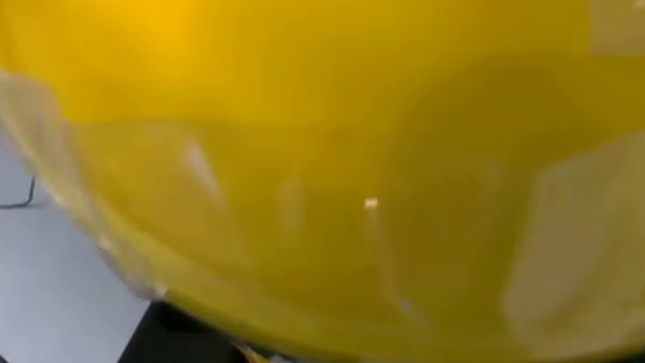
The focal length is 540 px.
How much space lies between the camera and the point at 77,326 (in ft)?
4.05

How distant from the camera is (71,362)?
1.20 m

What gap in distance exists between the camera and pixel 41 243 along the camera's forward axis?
1334mm

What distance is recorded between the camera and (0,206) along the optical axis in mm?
1378

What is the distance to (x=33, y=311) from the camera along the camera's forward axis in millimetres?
1262

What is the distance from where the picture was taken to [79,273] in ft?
4.22
